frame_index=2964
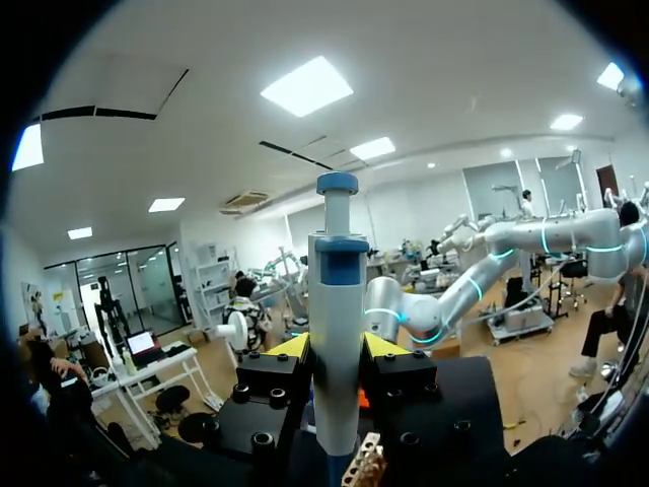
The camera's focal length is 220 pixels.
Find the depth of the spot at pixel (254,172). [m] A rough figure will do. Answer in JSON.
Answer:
{"estimate_m": 2.9}
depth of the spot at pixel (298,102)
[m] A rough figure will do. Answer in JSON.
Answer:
{"estimate_m": 1.5}
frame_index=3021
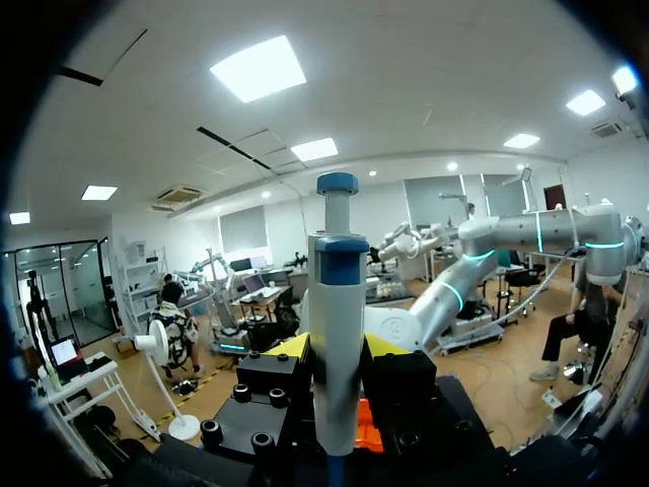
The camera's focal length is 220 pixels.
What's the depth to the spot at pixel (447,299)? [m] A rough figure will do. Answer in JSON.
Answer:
{"estimate_m": 0.4}
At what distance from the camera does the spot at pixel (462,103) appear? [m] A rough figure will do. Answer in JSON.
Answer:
{"estimate_m": 1.7}
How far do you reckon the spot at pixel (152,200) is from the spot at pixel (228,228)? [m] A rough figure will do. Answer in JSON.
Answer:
{"estimate_m": 2.7}
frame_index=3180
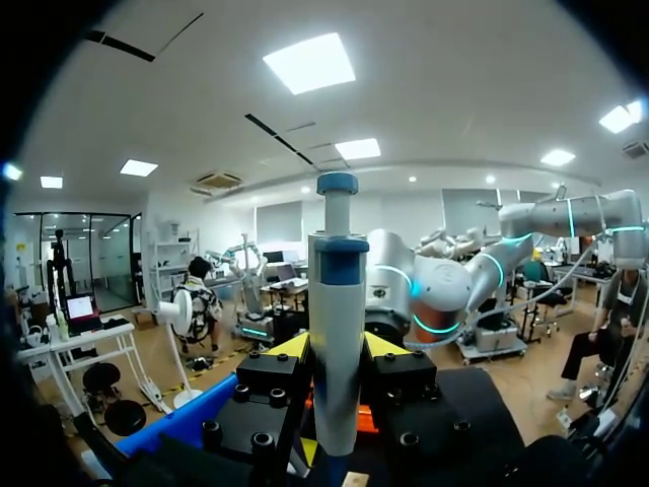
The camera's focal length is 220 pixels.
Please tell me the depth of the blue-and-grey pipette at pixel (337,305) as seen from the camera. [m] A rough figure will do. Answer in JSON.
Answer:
{"estimate_m": 0.1}
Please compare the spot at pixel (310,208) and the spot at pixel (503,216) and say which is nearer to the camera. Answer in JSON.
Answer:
{"estimate": "spot at pixel (503,216)"}
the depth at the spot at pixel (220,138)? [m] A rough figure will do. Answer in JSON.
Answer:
{"estimate_m": 2.1}
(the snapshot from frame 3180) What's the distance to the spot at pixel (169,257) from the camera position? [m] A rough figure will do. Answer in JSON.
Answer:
{"estimate_m": 3.6}
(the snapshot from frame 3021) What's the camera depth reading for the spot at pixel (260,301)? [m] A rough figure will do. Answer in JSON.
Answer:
{"estimate_m": 2.2}
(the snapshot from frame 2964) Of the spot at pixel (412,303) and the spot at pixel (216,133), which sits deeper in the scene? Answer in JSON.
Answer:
{"estimate": "spot at pixel (216,133)"}
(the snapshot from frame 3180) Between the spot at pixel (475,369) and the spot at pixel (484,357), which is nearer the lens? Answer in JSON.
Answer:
{"estimate": "spot at pixel (475,369)"}
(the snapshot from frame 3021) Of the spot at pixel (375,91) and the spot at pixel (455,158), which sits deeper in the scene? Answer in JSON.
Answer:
{"estimate": "spot at pixel (455,158)"}
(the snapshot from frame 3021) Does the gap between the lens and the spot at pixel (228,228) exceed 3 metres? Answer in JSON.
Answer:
{"estimate": true}
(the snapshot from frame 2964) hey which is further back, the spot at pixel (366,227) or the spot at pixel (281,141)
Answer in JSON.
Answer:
{"estimate": "spot at pixel (366,227)"}
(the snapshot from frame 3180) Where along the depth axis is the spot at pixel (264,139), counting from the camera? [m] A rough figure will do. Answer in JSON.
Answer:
{"estimate_m": 2.4}
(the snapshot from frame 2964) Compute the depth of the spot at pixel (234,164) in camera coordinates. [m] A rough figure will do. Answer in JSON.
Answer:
{"estimate_m": 2.5}
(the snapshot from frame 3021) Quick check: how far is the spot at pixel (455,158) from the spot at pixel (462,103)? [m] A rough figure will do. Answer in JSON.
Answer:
{"estimate_m": 1.9}
